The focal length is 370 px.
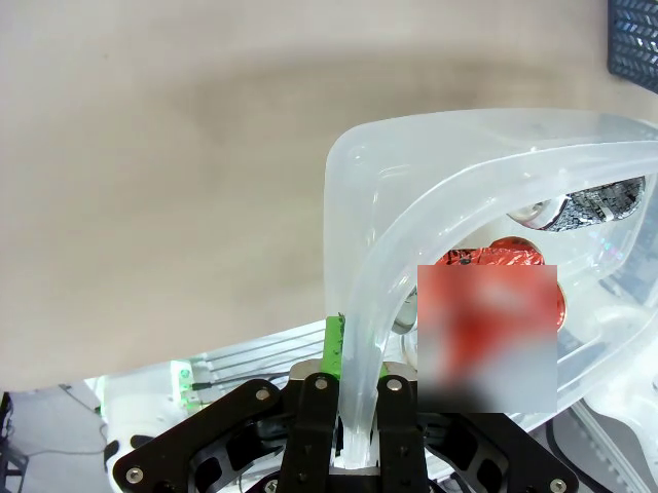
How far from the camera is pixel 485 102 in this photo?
1.169 ft

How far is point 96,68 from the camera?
0.228 meters

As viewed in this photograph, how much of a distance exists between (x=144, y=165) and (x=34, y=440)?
2.355 meters

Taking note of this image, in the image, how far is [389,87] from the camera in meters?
0.318

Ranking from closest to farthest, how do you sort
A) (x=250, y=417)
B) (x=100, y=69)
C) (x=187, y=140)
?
(x=250, y=417) → (x=100, y=69) → (x=187, y=140)

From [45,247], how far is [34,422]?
80.02 inches

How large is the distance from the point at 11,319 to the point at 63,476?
2.154 metres

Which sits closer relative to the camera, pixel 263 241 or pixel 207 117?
pixel 207 117

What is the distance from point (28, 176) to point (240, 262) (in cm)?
22.8

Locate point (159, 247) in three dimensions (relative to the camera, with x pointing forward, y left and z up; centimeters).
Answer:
(33.1, 16.1, 0.5)

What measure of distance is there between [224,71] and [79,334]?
0.322 metres

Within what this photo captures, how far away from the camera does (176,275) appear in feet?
1.164

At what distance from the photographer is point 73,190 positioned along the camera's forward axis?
0.896 ft

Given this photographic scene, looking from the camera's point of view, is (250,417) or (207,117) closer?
(250,417)

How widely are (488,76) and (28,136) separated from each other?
1.464 ft

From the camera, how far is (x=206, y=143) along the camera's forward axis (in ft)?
0.968

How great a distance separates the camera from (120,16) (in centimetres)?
21.3

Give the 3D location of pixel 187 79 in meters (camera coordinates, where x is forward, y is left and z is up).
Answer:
(0.261, 0.113, 0.137)

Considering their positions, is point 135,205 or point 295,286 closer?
point 135,205

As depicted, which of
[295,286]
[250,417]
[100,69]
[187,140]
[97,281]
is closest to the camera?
[250,417]

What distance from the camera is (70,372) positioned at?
14.69 inches

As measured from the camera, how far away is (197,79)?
264 millimetres

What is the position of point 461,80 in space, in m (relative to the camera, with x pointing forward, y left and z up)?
(0.334, -0.133, 0.173)
